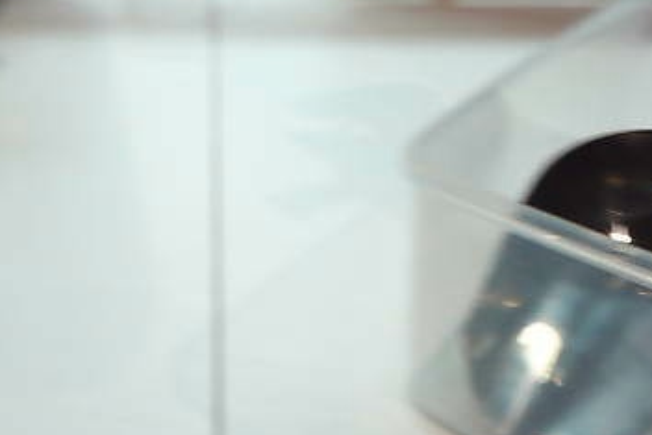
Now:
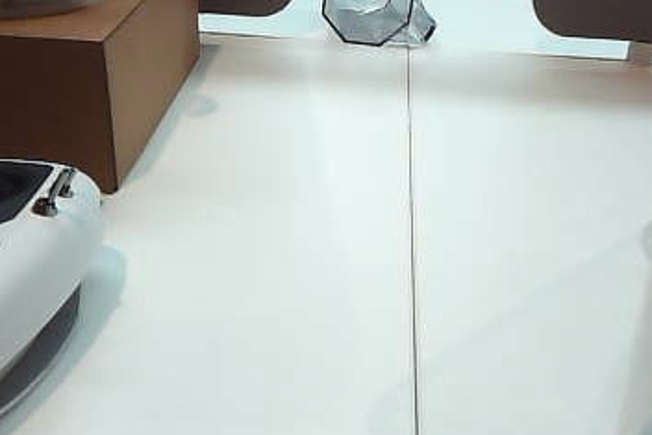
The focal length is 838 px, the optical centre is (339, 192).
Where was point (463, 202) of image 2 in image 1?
[269, 144]
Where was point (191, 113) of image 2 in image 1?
out of view
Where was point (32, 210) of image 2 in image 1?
out of view
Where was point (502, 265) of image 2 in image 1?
[308, 203]
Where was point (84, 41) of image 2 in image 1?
out of view
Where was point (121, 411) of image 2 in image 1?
out of view
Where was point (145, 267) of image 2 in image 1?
out of view
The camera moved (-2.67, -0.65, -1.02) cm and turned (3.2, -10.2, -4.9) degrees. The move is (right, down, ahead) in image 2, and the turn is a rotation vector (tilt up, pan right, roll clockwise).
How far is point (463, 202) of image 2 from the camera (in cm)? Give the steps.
Same point in image 1: (269, 144)
Lens distortion: small
Corrected for the turn = (269, 144) rotated by (-3.2, 10.2, 4.9) degrees = (421, 191)
Disparity in x = 421 − 463 = -42 px
Pixels from centre = 421 − 339 = 82 px
Depth = (focal length × move right − pixels from centre × move ahead) ÷ disparity = (838 × (-2.67) − 82 × (-1.02)) ÷ (-42) = (-2237.46 − (-83.64)) ÷ (-42) = -2153.82 ÷ (-42) = 51.3 cm
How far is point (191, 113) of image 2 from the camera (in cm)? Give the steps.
Same point in image 1: out of view, so can't triangulate
Depth ≈ 60.8 cm
